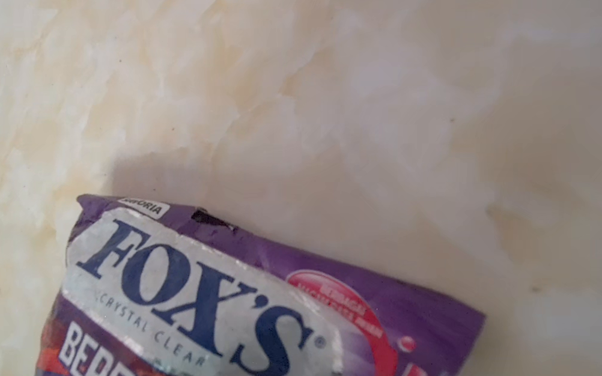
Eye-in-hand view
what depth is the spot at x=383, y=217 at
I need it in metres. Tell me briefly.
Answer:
The spot at x=383, y=217 sits 0.119 metres from the camera.
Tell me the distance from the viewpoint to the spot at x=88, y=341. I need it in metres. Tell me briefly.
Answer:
Relative to the camera, the spot at x=88, y=341 sits at a depth of 0.097 metres.
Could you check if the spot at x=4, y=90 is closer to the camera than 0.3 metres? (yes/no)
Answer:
yes
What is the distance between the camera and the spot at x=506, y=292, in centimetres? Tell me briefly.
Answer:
The distance between the lens and the spot at x=506, y=292 is 10.7 centimetres.
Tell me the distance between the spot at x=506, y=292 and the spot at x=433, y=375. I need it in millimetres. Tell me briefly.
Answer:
The distance from the spot at x=506, y=292 to the spot at x=433, y=375 is 27 millimetres.
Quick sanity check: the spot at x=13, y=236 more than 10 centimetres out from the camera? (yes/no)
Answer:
yes
